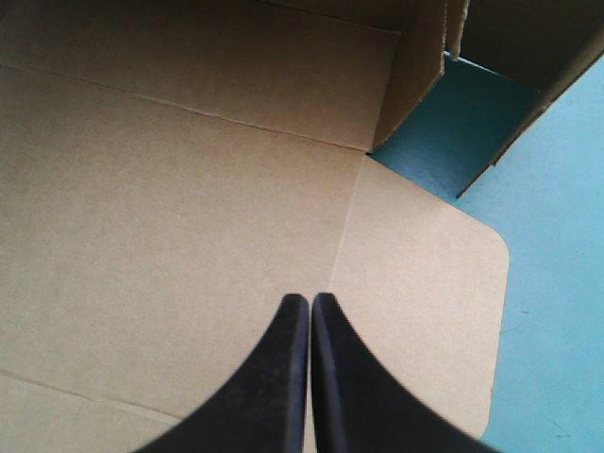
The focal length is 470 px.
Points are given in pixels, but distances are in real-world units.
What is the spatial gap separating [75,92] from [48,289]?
13.3 cm

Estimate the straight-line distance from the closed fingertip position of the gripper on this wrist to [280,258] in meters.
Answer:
0.159

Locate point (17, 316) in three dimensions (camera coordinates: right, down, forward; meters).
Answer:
(-0.159, 0.063, 0.263)

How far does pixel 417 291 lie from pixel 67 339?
0.200 meters

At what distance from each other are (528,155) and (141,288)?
25.6 centimetres

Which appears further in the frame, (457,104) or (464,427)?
(457,104)

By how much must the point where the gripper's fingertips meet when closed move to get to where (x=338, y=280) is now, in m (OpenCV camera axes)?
(0.021, 0.013, 0.154)

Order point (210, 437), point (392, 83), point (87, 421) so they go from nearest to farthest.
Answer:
1. point (210, 437)
2. point (87, 421)
3. point (392, 83)

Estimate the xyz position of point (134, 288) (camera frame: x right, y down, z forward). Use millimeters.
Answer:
(-97, 49, 274)

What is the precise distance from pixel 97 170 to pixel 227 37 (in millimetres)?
129

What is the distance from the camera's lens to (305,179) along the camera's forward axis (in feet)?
0.979

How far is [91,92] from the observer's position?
1.039 feet

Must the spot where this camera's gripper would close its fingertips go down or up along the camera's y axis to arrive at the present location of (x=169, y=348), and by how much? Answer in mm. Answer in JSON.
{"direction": "down", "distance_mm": 49}

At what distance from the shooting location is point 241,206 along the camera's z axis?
0.958 feet

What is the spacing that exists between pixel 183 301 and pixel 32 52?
20.8 cm

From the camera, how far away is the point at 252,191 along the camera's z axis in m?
0.295

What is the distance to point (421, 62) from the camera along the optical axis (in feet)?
0.848

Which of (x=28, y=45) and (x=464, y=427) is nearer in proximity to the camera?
(x=464, y=427)

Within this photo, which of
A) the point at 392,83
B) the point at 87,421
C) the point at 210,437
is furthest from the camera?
the point at 392,83

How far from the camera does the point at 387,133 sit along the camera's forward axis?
28.4 cm

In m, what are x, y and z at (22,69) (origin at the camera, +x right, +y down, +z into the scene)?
(-0.190, -0.092, 0.321)

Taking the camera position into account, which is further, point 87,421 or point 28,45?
point 28,45

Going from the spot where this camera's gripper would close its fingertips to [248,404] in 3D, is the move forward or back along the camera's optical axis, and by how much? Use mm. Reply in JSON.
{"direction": "back", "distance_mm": 51}

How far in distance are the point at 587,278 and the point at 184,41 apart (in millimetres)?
302

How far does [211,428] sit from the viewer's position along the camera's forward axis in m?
0.064

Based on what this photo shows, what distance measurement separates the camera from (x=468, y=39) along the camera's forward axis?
1.015 ft

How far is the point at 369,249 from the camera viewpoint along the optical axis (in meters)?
0.283
